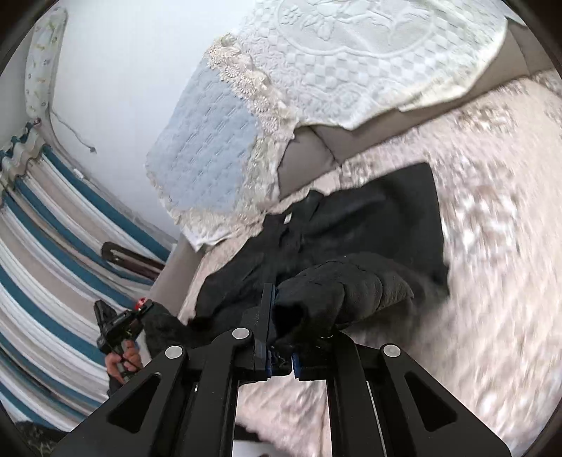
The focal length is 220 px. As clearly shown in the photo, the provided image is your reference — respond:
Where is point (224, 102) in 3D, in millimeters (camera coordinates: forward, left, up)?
(512, 155, 378)

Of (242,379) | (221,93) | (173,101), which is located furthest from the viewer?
(173,101)

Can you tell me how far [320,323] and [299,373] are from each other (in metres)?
0.022

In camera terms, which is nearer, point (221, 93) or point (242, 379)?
point (242, 379)

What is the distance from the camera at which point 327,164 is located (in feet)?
1.927

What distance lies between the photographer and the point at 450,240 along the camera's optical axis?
0.220m

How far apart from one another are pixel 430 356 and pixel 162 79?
3.851 feet

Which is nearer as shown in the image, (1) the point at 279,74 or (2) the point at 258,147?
(1) the point at 279,74

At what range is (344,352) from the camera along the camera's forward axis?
0.066 meters

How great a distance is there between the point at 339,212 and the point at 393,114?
260mm

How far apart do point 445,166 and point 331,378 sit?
38.4 centimetres

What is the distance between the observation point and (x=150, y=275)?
47.13 inches

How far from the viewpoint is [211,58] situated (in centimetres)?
44.3

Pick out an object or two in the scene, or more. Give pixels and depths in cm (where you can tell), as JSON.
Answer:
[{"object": "white lace cover", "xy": [369, 53]}, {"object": "grey sofa backrest", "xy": [309, 155], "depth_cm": 56.7}, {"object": "hem", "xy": [337, 292]}, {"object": "jacket", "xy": [386, 218], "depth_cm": 31.1}]

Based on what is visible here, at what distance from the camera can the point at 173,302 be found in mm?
806

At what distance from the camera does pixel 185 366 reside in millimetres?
61

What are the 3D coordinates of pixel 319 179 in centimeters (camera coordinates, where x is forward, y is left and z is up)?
(59.7, -11.2, 16.1)

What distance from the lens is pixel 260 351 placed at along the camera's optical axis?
0.071 meters
